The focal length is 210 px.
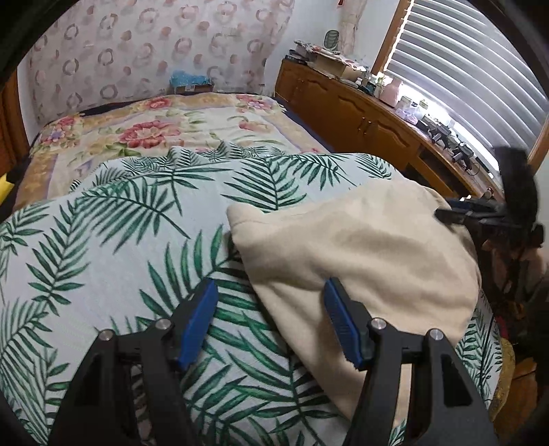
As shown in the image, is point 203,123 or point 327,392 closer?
point 327,392

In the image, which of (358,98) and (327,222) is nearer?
(327,222)

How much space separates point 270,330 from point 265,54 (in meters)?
2.110

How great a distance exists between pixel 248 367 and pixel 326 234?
0.097 metres

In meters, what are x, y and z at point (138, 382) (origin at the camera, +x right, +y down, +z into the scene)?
(-0.077, 0.089, 0.078)

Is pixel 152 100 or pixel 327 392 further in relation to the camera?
pixel 152 100

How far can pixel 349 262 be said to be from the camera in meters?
0.125

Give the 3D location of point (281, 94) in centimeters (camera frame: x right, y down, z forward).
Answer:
(8.7, -133.0, 180.6)

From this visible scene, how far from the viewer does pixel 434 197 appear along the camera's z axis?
0.224 m

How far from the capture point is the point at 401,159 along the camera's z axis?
105.2cm

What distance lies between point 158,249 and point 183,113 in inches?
38.11

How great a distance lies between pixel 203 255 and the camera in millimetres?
142

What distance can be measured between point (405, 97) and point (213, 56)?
1543 mm

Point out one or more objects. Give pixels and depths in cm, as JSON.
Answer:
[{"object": "cream garment", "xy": [360, 240], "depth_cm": 13.6}, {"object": "palm-leaf printed cloth", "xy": [103, 240], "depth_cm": 12.2}, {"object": "wooden cabinet", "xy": [343, 103], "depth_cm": 126.8}]

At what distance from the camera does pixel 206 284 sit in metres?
0.107

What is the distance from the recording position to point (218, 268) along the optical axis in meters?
0.139

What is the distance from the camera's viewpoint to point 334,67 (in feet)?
4.007

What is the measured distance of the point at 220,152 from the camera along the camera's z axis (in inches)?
25.35
